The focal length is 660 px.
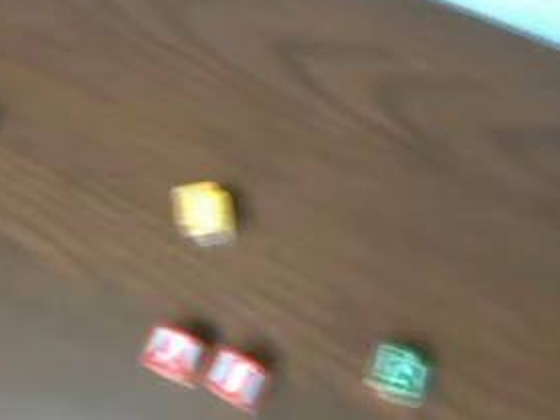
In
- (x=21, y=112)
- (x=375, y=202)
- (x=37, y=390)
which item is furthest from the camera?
(x=21, y=112)

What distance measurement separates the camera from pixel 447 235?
0.51 meters

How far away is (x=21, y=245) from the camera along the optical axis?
0.52m

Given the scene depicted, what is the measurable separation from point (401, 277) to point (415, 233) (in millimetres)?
38

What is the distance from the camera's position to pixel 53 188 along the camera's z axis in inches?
20.97

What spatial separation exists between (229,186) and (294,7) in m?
0.18

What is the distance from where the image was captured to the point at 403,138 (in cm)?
54.1

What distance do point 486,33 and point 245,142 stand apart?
0.767 ft

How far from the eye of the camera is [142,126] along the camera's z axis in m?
0.55

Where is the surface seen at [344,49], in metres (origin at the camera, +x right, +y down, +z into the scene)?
(0.057, -0.137, 0.575)

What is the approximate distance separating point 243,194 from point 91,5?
22.7 cm

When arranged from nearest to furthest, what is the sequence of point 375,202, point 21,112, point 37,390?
point 37,390, point 375,202, point 21,112

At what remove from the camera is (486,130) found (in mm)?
541

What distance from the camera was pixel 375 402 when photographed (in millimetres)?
461

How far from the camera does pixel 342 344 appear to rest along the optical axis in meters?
0.48

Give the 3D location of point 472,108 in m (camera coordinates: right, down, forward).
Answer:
(0.162, -0.085, 0.550)

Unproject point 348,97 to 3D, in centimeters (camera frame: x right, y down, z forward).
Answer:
(5.9, -9.3, 55.6)

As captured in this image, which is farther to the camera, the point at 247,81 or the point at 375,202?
the point at 247,81

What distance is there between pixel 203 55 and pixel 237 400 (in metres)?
0.30

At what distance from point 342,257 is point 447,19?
242mm

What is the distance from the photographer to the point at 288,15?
59.0 centimetres

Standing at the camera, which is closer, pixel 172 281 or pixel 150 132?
pixel 172 281

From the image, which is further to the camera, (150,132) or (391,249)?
(150,132)
